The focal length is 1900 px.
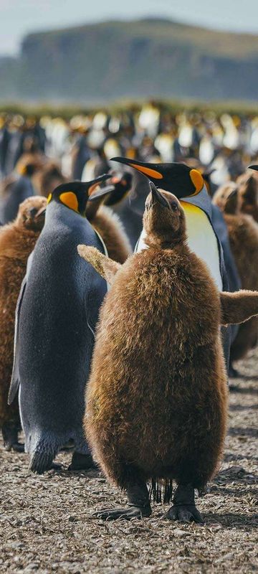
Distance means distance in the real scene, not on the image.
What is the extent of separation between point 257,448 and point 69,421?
1.86m

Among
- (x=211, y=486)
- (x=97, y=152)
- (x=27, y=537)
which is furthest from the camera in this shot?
(x=97, y=152)

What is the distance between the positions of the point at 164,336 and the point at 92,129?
2188 inches

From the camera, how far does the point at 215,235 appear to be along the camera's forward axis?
979 centimetres

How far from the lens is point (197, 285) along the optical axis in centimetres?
719

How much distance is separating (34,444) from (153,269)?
2.26 metres

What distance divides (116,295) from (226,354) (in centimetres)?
252

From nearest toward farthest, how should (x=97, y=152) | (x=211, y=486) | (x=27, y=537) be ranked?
(x=27, y=537) → (x=211, y=486) → (x=97, y=152)

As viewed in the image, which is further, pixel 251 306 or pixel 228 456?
pixel 228 456

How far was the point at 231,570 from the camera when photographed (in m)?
6.12

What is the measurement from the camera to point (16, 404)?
10.2 metres

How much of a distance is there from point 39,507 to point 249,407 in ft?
20.2

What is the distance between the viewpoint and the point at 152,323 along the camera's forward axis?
7.12 m

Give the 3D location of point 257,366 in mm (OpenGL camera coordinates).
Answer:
(1226, -755, -18141)

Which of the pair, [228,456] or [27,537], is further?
[228,456]

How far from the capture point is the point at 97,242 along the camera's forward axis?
9578mm

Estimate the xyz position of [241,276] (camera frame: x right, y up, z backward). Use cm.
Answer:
(87, 8, -1468)

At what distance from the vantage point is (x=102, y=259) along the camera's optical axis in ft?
26.3

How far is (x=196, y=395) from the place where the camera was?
7.04 metres

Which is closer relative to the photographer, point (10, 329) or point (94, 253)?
point (94, 253)

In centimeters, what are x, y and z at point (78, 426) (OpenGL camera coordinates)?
(-25, -68, -934)

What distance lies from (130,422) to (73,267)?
2.46m

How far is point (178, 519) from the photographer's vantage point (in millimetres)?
7242
